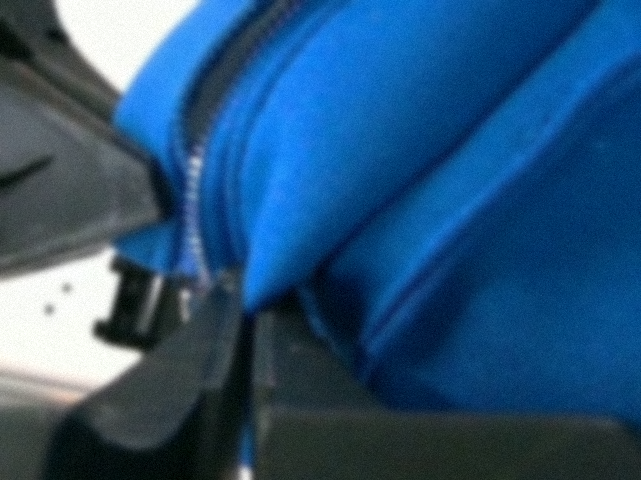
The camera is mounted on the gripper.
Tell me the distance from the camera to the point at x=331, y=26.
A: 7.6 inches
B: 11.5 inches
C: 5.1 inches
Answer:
C
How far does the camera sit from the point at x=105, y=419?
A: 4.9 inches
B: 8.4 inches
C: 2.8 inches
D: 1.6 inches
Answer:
C
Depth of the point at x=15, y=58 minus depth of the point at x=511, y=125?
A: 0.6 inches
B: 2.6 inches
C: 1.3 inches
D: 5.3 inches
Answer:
B
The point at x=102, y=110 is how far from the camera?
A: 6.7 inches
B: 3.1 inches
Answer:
A
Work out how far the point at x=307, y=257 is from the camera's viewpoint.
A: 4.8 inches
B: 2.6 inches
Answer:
A
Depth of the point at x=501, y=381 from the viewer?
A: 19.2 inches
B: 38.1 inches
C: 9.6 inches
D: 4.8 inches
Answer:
D
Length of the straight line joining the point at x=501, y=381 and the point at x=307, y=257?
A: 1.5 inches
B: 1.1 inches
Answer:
A
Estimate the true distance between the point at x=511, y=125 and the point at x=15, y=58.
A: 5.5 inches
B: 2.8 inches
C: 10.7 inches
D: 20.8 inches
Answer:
A
